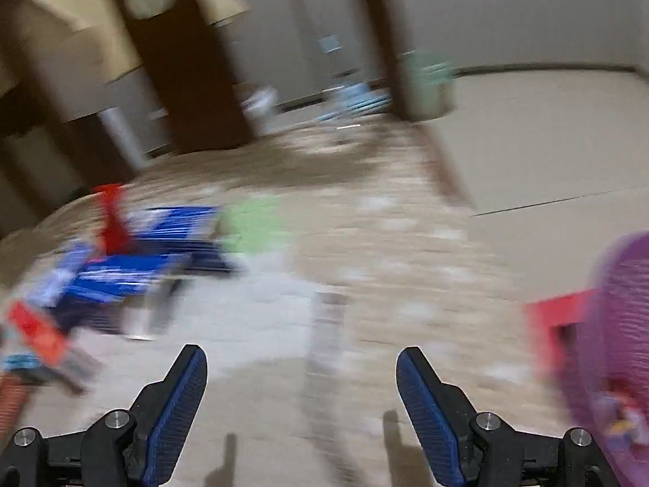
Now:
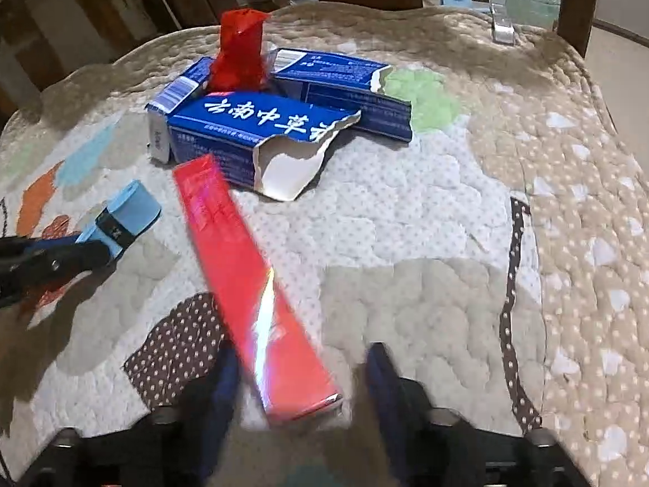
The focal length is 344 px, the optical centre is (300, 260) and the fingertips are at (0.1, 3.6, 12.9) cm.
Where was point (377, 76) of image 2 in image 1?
[203, 222]
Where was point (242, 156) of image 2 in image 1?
[109, 313]
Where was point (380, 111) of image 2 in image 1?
[210, 252]
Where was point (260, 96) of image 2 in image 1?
[127, 258]
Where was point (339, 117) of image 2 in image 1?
[175, 265]
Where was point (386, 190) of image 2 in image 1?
[217, 315]
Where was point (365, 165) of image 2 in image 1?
[201, 298]
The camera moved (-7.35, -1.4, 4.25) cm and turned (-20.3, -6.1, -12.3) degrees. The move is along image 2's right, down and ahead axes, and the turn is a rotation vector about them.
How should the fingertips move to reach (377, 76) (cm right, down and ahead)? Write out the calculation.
Match in image 1: (203, 222)
Lens distortion: too large to triangulate
Estimated depth ≈ 17.9 cm
Right of the camera ≈ 4.5 cm
Down from the camera ≈ -10.9 cm
From the fingertips = (right, down, depth) − fingertips = (4.5, -10.9, 17.9) − (0.1, 3.6, 12.9) = (4.4, -14.5, 5.0) cm
Would closing now pinch that exact spot? no
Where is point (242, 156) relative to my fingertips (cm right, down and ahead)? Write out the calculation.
Match in image 1: (109, 313)
Lens distortion: too large to triangulate
Estimated depth ≈ 18.1 cm
Right of the camera ≈ -3.2 cm
Down from the camera ≈ -5.7 cm
From the fingertips = (right, down, depth) − fingertips = (-3.2, -5.7, 18.1) − (0.1, 3.6, 12.9) = (-3.3, -9.3, 5.2) cm
Would closing now pinch that exact spot? no
